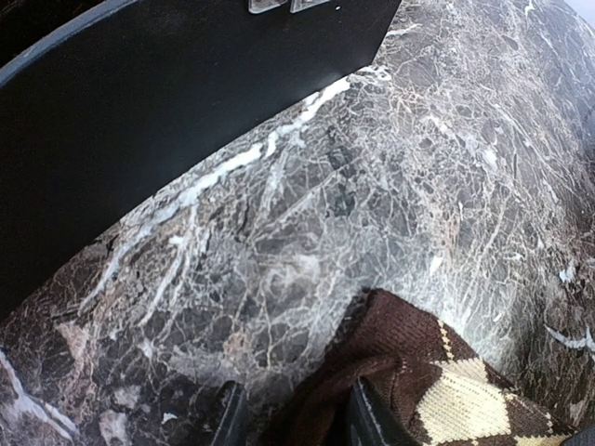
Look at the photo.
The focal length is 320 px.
Prompt: Let me check the distance from the spot at x=310, y=268 to the spot at x=121, y=347. Report lengths in centimeters.
Response: Around 7.3 centimeters

Prompt: Find the distance between the spot at x=157, y=425 and the camera. Report lengths in centimeters.
Response: Around 8.9 centimeters

Prompt: What distance is the spot at x=315, y=385 from the camera at, in centimeters?
Response: Around 10.0 centimeters

